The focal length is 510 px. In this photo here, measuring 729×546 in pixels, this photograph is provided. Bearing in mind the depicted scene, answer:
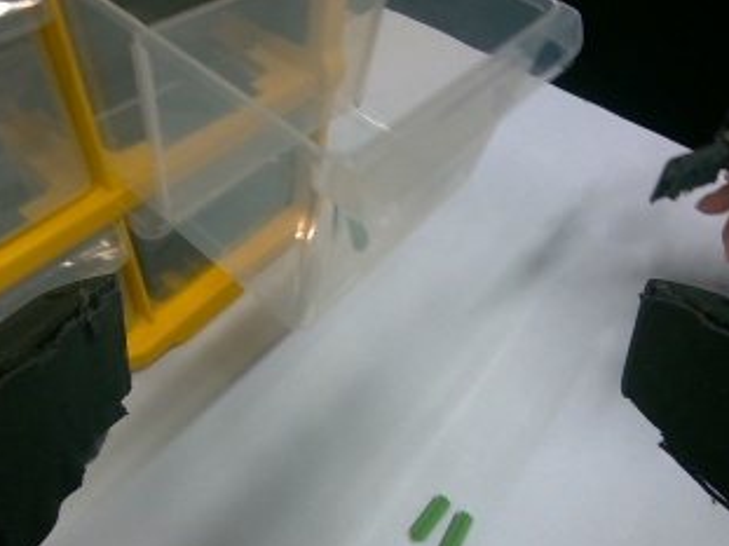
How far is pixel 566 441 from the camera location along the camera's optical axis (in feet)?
0.954

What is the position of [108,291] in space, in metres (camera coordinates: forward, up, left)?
(0.079, -0.003, 0.041)

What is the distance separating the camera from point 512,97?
0.146m

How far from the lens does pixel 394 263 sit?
34.7 centimetres

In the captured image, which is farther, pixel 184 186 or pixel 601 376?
pixel 601 376

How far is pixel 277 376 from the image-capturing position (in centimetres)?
28.4

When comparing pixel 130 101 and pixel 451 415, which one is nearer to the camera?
pixel 130 101

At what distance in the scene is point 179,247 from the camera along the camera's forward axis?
0.253 metres

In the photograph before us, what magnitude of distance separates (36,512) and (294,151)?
82 millimetres

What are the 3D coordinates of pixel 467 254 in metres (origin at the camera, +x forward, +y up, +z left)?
(0.363, 0.013, -0.071)

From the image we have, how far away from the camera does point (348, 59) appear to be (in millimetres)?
215

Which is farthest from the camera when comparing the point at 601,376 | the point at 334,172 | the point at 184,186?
the point at 601,376

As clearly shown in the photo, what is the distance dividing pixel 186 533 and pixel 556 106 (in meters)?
0.466

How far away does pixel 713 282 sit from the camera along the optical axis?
385mm

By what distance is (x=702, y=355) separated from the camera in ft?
0.250

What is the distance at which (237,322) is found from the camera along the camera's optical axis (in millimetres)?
300

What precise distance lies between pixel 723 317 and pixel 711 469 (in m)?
0.022

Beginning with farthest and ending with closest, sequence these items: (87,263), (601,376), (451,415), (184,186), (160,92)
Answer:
(601,376), (451,415), (87,263), (184,186), (160,92)

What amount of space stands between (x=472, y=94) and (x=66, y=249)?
0.500ft

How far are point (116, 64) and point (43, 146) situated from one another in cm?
4.7

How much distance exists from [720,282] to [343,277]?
34.4 centimetres

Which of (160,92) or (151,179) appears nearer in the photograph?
(160,92)

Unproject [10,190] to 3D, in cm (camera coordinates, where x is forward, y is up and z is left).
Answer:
(15.9, 2.7, 11.7)
